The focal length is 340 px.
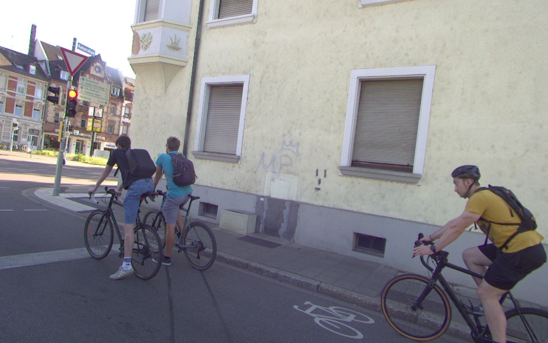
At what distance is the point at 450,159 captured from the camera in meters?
6.00

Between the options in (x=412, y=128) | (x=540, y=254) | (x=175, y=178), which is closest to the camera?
(x=540, y=254)

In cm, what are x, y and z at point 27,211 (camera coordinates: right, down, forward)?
(-560, 87, 738)

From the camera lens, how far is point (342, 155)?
6.91 metres

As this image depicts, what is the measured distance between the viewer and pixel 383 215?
255 inches

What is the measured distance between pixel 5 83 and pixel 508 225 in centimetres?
6283

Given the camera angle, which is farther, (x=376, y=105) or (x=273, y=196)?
(x=273, y=196)

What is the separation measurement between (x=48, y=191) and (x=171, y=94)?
5.40 meters

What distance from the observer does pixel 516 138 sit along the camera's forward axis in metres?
5.58

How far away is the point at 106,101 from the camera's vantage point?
427 inches

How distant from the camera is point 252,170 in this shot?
795 cm

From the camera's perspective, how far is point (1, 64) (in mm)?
47897

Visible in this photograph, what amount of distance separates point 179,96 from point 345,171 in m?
5.16

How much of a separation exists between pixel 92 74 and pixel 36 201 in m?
59.0

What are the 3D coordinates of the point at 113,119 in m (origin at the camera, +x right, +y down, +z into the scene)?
(-31.08, -9.71, 63.72)

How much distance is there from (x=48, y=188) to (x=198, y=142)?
6.54 metres

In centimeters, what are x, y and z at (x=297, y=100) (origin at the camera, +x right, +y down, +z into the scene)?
(51, -150, 744)

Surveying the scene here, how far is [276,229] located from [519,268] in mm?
4919

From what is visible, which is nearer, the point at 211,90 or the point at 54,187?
the point at 211,90

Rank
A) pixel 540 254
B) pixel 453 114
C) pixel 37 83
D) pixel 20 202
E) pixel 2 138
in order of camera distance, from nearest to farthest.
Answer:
pixel 540 254 < pixel 453 114 < pixel 20 202 < pixel 2 138 < pixel 37 83

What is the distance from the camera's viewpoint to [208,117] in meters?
8.87

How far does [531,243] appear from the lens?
2.97 meters

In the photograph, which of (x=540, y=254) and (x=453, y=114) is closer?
(x=540, y=254)
